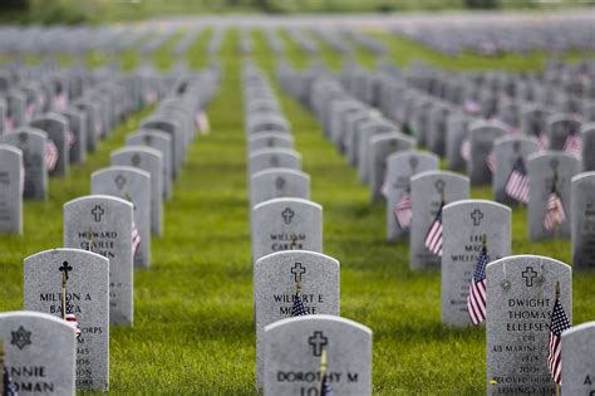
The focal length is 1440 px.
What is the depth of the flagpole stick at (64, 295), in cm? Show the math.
Endpoints: (64, 272), (64, 319)
Actual span ≈ 35.8 cm
Span in pixels = 319 - 272 = 47 px
Distance = focal length × actual span / span in pixels = 1440 × 35.8 / 47 = 1096.9 cm
